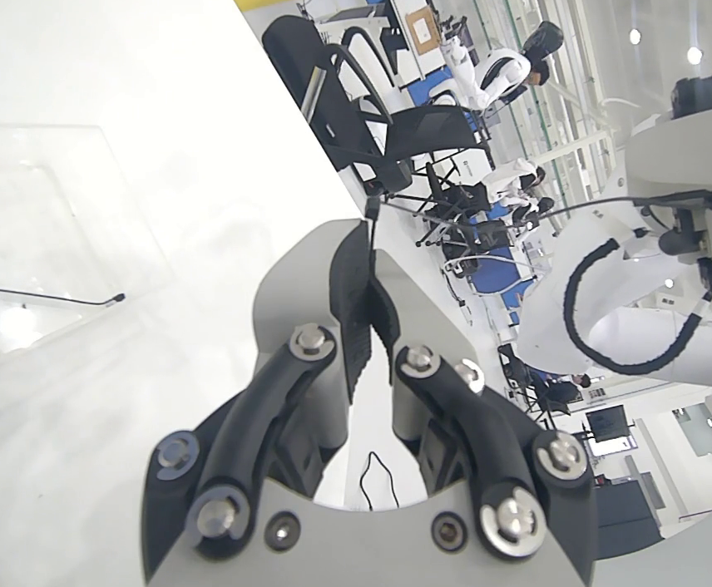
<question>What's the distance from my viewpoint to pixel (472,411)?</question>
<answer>3.1 inches</answer>
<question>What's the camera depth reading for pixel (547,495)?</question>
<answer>2.7 inches</answer>
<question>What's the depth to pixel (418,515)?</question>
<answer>2.6 inches</answer>
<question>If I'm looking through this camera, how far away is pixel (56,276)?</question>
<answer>8.0 inches</answer>
